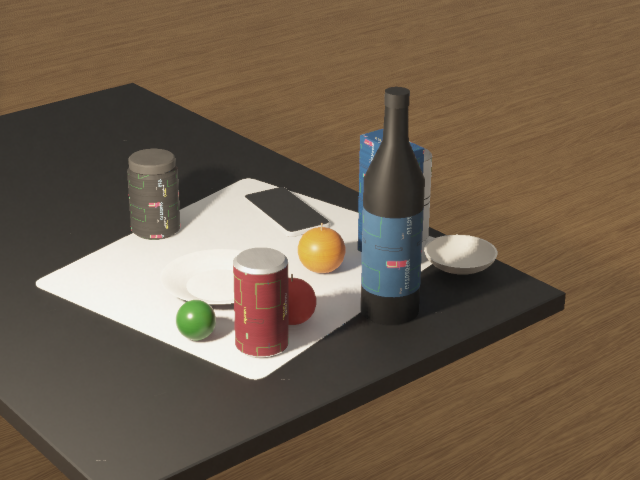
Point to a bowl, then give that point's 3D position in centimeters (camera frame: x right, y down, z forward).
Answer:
(460,254), at (19.7, 2.0, 181.4)

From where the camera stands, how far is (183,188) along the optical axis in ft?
6.636

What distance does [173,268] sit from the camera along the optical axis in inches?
68.79

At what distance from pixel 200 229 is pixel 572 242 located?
69.12 inches

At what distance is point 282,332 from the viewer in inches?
61.66

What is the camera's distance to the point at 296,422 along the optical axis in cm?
146.6

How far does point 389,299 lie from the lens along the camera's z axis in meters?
1.630

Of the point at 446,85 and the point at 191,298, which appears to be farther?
the point at 446,85

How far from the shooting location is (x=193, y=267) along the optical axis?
176.3 cm

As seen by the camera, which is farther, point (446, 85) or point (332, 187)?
point (446, 85)

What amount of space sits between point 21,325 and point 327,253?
41.0cm

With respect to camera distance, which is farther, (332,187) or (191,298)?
(332,187)

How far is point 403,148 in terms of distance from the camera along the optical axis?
5.128 feet

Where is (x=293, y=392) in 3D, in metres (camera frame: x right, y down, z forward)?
(-0.031, 0.178, 1.507)

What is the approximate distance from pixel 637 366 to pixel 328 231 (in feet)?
4.448

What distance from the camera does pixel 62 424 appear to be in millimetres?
1446

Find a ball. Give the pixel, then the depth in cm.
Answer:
[195, 319], 157.9 cm

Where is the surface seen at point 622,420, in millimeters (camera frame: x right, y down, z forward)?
(629, 376, 2688)

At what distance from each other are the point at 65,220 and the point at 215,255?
27.3 centimetres
